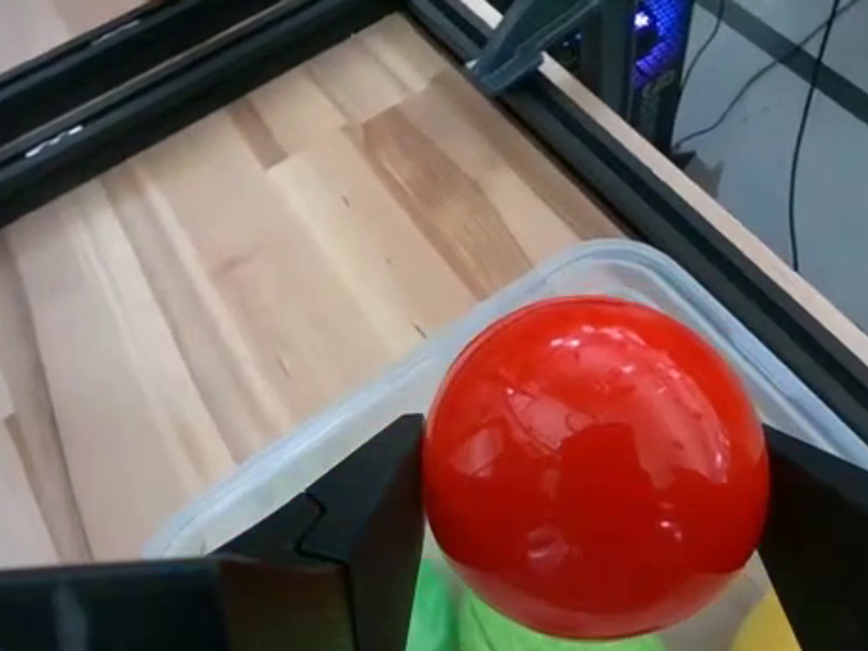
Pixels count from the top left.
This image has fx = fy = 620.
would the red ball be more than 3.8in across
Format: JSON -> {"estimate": false}
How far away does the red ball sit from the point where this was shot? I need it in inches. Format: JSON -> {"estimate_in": 3.1}
